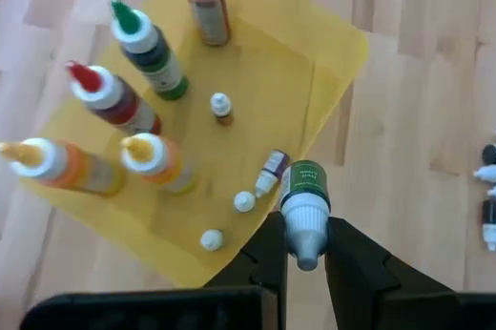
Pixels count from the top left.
**Question:** Is the yellow tray near (326, 57) most distant from the left or right edge of the photo?
**Answer:** left

**Question:** Would the centre of the photo get closer to the yellow tray near (326, 57) if the yellow tray near (326, 57) were nudged slightly rightward?
**Answer:** no

